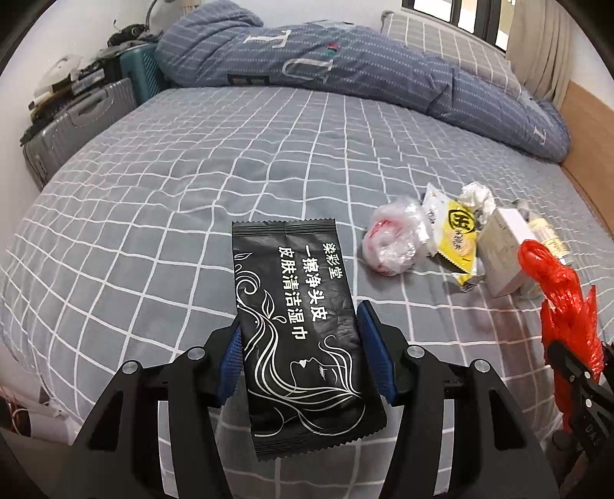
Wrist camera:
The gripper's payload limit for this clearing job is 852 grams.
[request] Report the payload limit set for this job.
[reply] The payload limit is 852 grams.
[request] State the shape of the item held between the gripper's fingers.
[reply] Flat rectangle
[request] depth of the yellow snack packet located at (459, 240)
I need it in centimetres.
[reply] 22.2
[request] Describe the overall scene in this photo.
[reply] A gripper is holding a flat black sachet with white print above a bed covered in grey checked fabric. Small packets, a white box and a shiny red wrapped item lie to the right. Rolled bedding is at the far end, and a suitcase stands on the left.
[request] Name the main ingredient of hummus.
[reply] Chickpeas
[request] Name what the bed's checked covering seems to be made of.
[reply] Woven fabric
